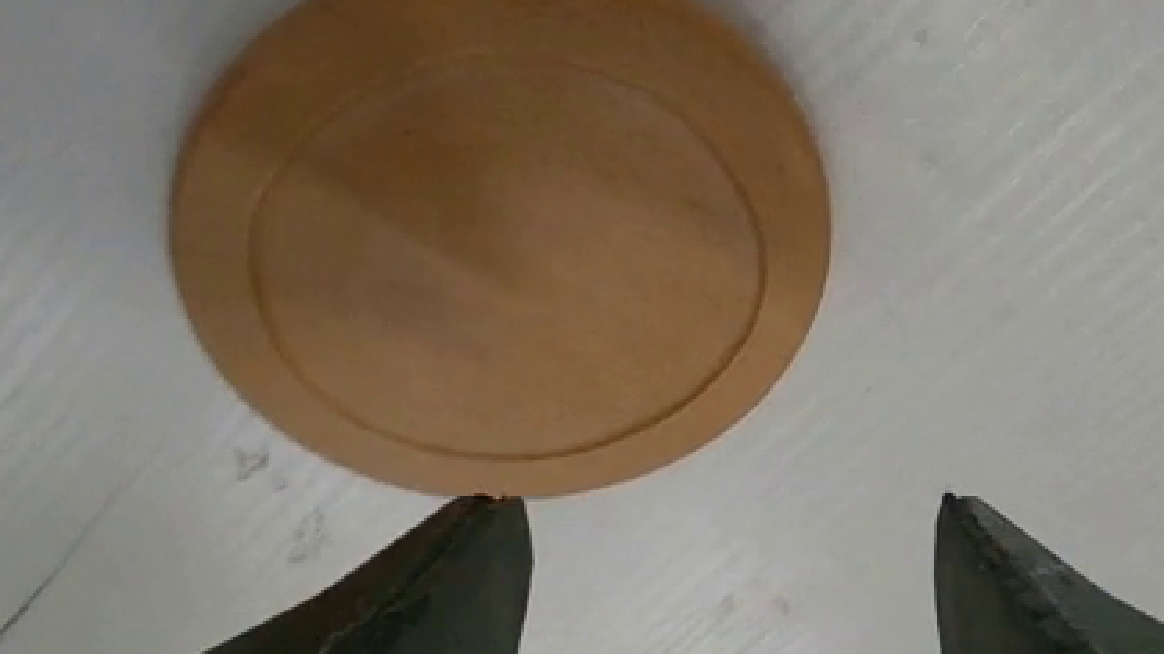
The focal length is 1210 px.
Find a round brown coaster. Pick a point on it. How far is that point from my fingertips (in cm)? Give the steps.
Where the fingertips would meet: at (725, 526), depth ≈ 14.9 cm
Round brown coaster: at (503, 184), depth ≈ 16.6 cm
Forward = object depth − fingertip depth = 16.6 − 14.9 = 1.7 cm
Right of the fingertips ≈ -3.1 cm
Down from the fingertips ≈ -4.5 cm
Distance = √(forward² + right² + down²) = √(1.7² + (-3.1)² + (-4.5)²) = 5.7 cm
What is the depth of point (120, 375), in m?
0.181
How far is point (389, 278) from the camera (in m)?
0.172
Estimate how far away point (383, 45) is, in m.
0.152
